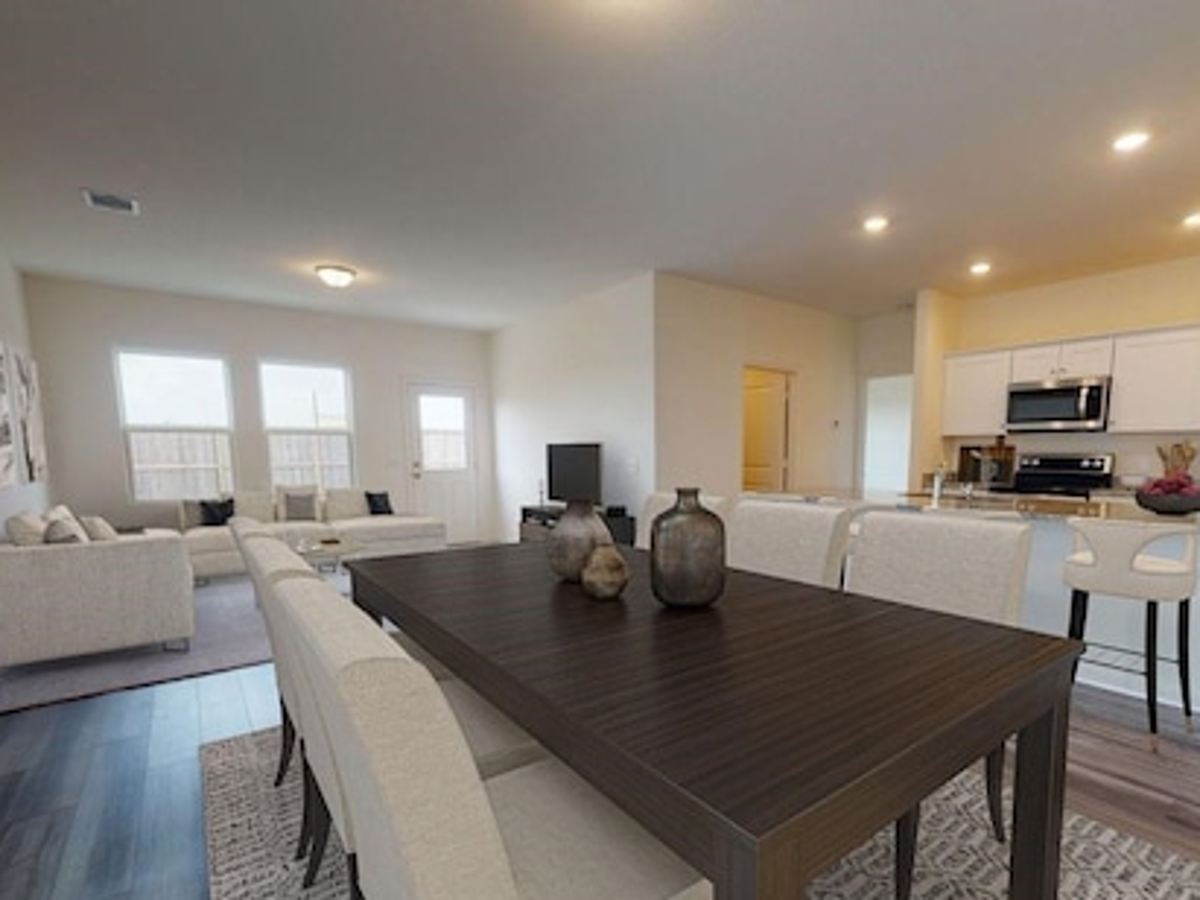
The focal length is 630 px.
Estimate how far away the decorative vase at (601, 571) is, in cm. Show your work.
Edges: (605, 542), (605, 600)
True span ~ 15.8 cm
Span in pixels = 600 - 542 = 58 px
Depth = focal length * true span / span in pixels = 630 * 15.8 / 58 = 171.6 cm
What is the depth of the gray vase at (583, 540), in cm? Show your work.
Edges: (598, 512), (552, 569)
True span ~ 22.2 cm
Span in pixels = sqrt((598 - 552)**2 + (569 - 512)**2) = 73 px
Depth = focal length * true span / span in pixels = 630 * 22.2 / 73 = 191.6 cm
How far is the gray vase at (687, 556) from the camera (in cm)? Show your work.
Edges: (686, 487), (689, 610)
True span ~ 31.2 cm
Span in pixels = sqrt((689 - 686)**2 + (610 - 487)**2) = 123 px
Depth = focal length * true span / span in pixels = 630 * 31.2 / 123 = 159.8 cm
